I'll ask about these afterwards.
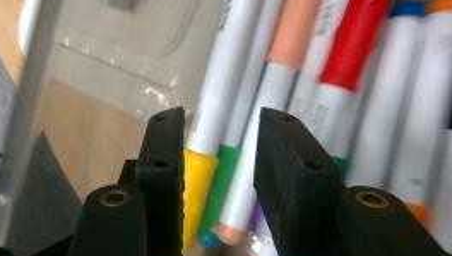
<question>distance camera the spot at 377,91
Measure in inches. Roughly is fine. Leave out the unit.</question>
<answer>7</answer>
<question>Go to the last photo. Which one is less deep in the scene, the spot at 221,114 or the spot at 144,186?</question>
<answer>spot at 144,186</answer>
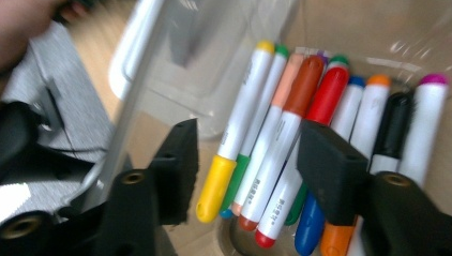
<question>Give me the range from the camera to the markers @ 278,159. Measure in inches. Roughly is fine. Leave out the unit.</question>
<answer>7</answer>
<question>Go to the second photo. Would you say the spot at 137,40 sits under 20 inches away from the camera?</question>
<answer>yes</answer>
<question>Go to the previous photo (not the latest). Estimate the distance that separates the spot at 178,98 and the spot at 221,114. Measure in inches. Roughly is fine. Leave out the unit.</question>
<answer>2</answer>
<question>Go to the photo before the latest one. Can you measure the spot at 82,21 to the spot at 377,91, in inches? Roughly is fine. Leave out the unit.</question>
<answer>7</answer>
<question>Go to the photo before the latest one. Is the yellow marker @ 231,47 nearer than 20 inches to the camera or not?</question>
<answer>yes</answer>
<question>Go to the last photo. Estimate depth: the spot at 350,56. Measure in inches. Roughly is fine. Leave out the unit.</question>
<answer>7</answer>
